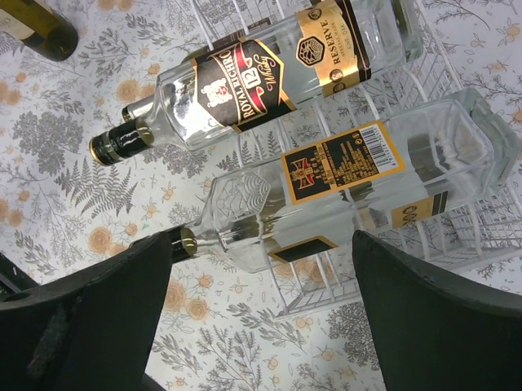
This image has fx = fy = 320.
Q1. Determine the physical width of the black label at (238, 76).
A1. 6.7 cm.

Q2. What is the depth value of the wine bottle at (443, 155)?
A2. 19.2 cm.

Q3. In three-dimensional space, how far apart are the rack at (459, 243) and the black label at (238, 76)?
A3. 30.8 cm.

